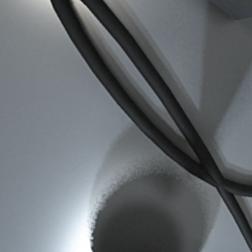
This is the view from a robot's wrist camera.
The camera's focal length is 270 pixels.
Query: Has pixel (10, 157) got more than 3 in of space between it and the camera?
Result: yes
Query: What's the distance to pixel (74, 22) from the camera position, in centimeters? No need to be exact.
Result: around 12 cm
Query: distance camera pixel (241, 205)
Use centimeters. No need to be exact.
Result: around 14 cm
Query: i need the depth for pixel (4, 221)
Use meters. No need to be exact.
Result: around 0.16 m
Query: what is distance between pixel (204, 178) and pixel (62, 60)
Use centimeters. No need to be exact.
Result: around 9 cm
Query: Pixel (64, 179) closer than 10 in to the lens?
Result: yes
